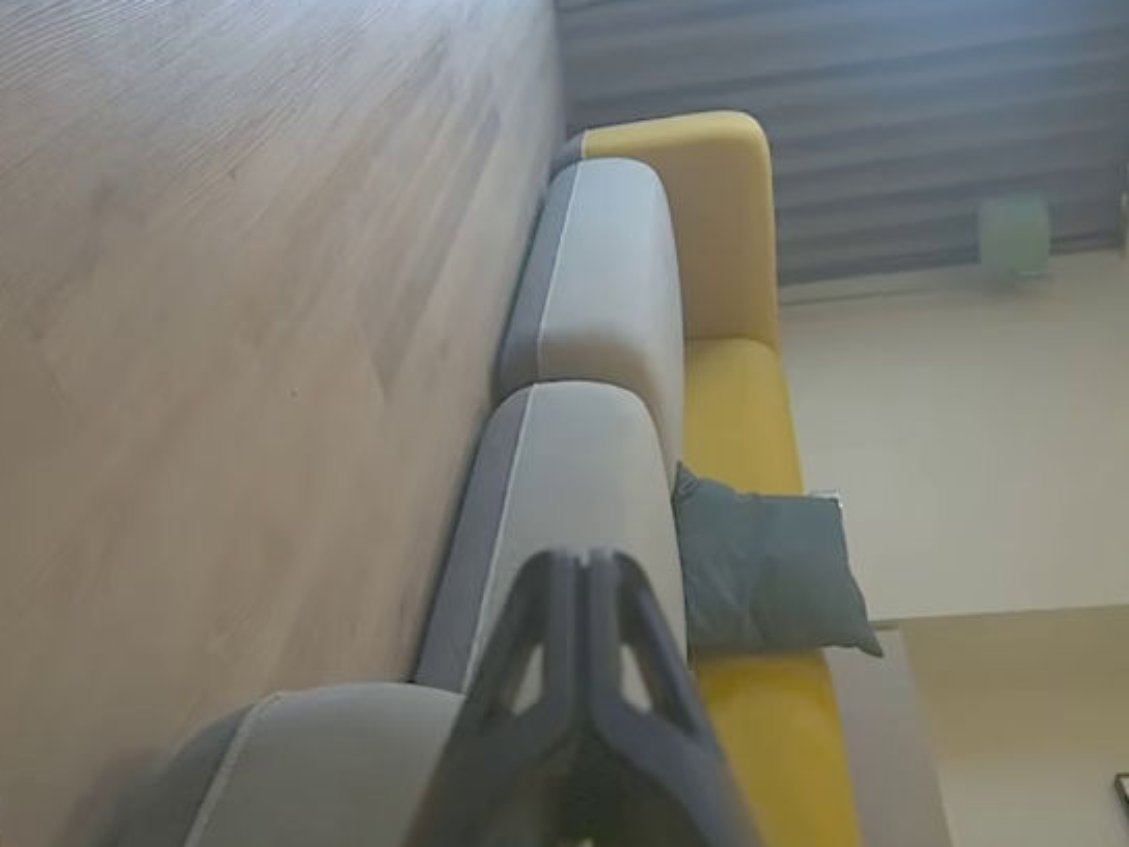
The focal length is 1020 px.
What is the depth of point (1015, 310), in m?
3.645
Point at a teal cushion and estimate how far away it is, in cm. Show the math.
Position in the image: (768, 584)
Edges: (776, 651), (778, 497)
Size in the image = √((778 − 776)² + (651 − 497)²) = 154 px
True size ≈ 34.0 cm
Distance = focal length × true size / size in the image = 1020 × 34.0 / 154 = 225.2 cm
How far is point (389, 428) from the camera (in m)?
1.449
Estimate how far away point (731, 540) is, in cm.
210.6
